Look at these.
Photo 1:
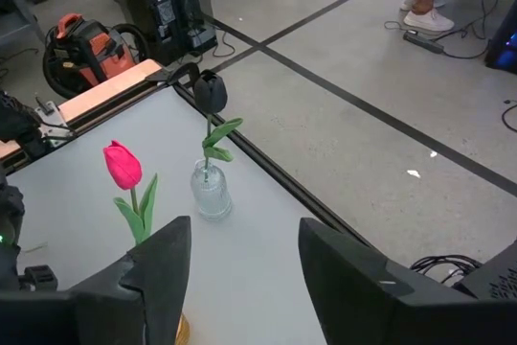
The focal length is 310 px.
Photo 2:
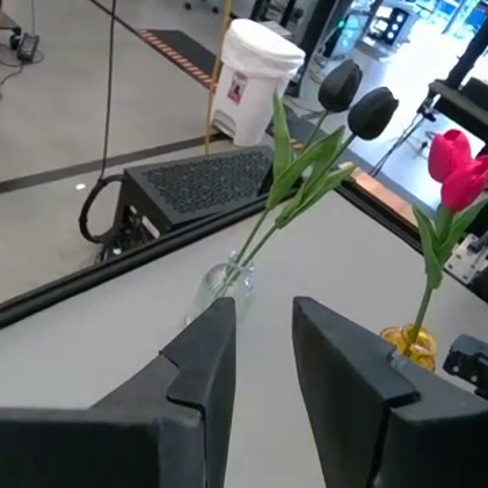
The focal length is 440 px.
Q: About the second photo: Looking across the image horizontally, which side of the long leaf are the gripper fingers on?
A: left
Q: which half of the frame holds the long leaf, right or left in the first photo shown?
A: left
